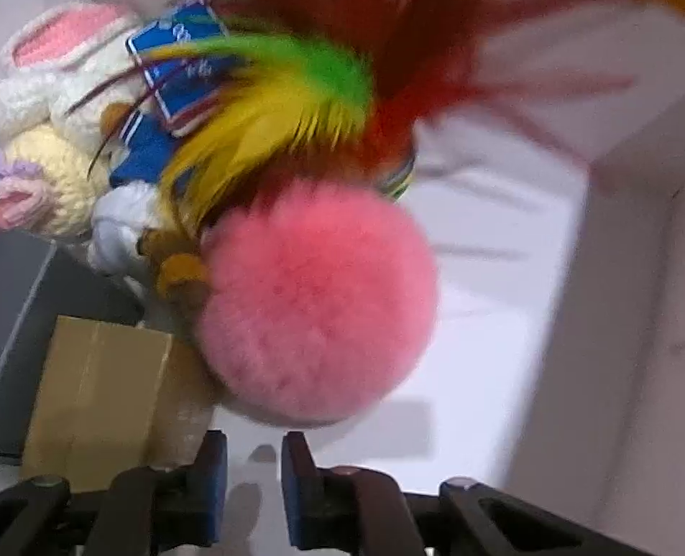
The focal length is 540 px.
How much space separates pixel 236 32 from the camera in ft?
0.577

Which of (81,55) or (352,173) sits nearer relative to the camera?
(352,173)

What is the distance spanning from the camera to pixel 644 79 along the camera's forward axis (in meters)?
0.156

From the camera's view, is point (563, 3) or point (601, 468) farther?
point (601, 468)

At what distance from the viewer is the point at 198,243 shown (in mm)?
164

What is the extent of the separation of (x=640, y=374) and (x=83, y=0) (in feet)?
0.963

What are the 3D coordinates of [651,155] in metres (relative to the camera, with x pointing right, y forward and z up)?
(0.125, 0.188, 0.050)

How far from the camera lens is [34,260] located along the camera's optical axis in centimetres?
14.8

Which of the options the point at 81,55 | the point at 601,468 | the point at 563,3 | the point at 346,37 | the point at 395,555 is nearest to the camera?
the point at 395,555

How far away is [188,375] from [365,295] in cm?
6.0

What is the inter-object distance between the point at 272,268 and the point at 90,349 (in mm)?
58

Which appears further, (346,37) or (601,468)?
(601,468)

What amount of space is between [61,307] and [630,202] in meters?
0.224

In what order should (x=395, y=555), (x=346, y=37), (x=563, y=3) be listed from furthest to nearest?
(x=346, y=37)
(x=563, y=3)
(x=395, y=555)

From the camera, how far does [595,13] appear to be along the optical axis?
0.141m

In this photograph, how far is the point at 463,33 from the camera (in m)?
0.147

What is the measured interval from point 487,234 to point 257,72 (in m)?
0.114

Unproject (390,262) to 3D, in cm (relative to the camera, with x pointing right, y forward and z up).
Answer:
(1.4, 16.1, 0.5)

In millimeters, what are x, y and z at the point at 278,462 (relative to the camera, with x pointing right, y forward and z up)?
(-23, 190, -68)

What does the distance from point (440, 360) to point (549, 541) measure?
0.419ft

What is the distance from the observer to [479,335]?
0.201m

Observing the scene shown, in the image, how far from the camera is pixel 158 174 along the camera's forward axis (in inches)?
6.80

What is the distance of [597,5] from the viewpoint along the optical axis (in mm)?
137
